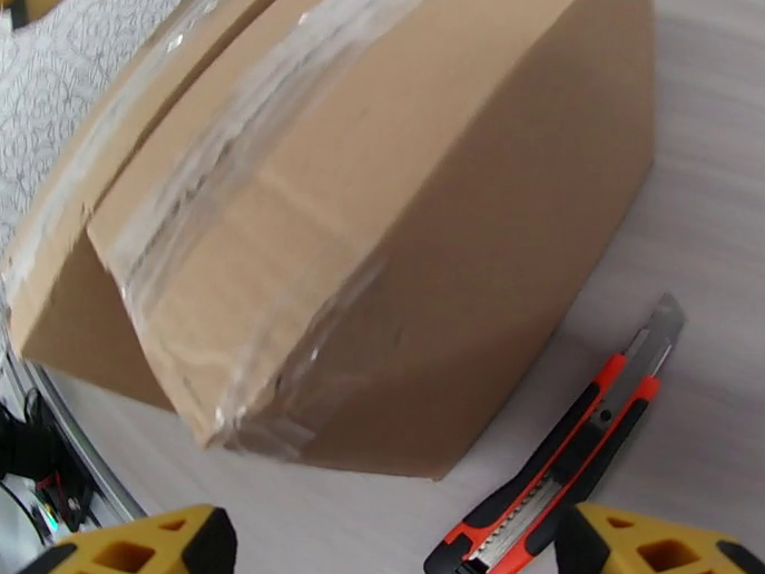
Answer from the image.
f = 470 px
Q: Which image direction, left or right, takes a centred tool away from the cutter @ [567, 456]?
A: Left.
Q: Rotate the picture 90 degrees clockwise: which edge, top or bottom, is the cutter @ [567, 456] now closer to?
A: Bottom.
